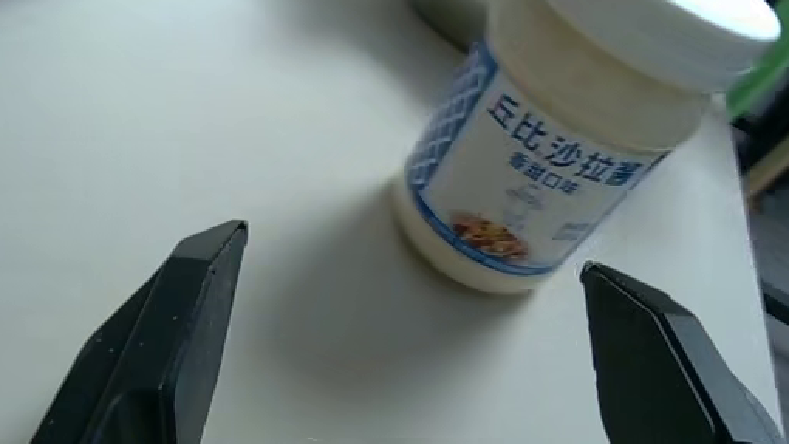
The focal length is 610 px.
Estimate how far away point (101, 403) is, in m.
0.066
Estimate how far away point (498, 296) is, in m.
0.190
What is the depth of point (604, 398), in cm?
10.2
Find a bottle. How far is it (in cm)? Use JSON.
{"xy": [621, 25], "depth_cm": 12.7}
